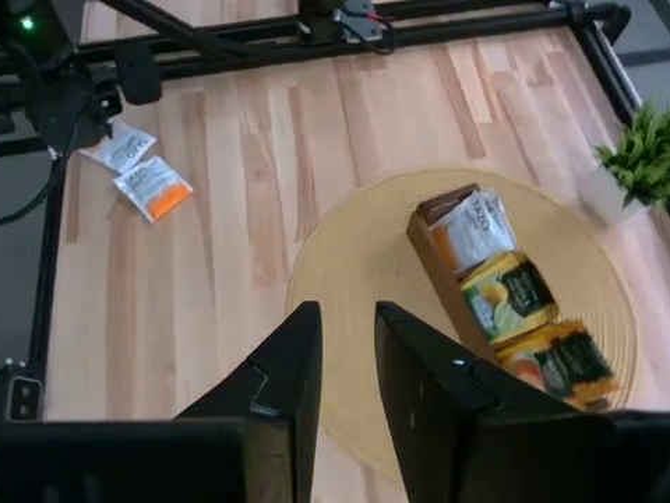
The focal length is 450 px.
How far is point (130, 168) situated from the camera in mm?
568

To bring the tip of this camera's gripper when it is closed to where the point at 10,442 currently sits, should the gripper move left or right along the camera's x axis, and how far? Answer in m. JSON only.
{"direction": "left", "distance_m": 0.030}

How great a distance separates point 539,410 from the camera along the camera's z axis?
6.2 cm

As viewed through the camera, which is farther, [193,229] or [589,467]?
[193,229]

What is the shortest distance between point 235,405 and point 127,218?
1.787 feet

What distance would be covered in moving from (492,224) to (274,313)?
0.245 meters

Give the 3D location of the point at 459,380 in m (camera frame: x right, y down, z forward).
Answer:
(0.019, 0.020, 0.071)

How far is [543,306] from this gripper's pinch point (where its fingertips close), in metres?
0.347

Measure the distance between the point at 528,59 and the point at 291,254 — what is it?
1.445ft

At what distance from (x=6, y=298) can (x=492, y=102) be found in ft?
4.906

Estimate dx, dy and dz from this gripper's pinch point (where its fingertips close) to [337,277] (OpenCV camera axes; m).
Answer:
(-0.004, 0.011, 0.405)

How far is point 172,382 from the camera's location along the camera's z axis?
1.536 feet

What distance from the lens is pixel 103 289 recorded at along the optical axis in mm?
508

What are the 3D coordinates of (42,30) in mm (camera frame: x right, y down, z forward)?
(-253, -192, 376)

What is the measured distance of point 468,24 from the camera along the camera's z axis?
65.4 centimetres

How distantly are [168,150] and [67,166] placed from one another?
13.3 cm

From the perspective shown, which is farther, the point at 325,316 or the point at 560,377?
the point at 325,316

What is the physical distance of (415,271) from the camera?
517 mm

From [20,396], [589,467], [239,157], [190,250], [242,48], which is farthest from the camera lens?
[242,48]

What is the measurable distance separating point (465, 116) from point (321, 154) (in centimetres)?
19.8

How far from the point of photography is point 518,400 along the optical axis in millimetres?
64

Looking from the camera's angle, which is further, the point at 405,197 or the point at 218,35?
the point at 218,35

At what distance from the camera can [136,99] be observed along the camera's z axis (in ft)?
1.543

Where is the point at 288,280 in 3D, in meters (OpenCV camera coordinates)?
(-0.053, 0.032, 0.513)

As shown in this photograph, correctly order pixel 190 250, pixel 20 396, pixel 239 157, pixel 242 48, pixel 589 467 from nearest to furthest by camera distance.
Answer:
1. pixel 589 467
2. pixel 20 396
3. pixel 190 250
4. pixel 239 157
5. pixel 242 48

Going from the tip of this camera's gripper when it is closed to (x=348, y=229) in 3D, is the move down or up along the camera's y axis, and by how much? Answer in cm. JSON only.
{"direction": "up", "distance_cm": 4.3}

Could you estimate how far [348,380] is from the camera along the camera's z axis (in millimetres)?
470
